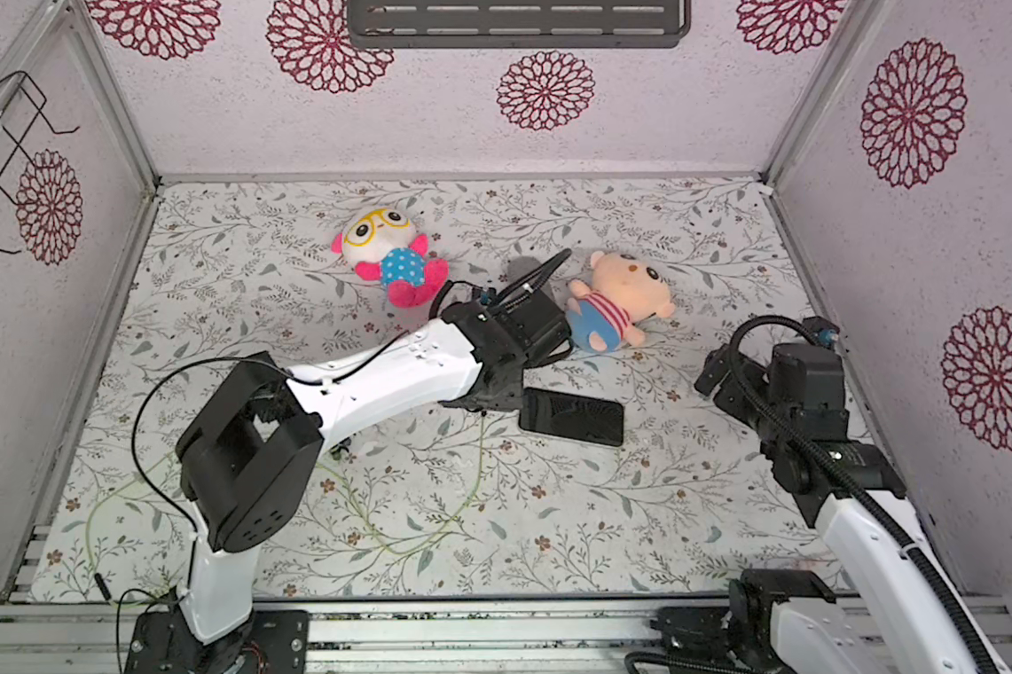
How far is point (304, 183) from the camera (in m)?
1.238
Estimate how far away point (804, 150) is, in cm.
119.7
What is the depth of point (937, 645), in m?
0.450
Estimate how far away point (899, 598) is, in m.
0.482
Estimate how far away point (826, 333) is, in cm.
71.8
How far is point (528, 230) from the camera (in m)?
1.159
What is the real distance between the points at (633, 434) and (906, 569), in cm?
43.4
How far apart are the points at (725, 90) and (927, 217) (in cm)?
37.3
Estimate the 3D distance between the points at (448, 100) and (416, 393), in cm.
70.2
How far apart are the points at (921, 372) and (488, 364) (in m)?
0.707
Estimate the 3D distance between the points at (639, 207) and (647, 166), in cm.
12.3
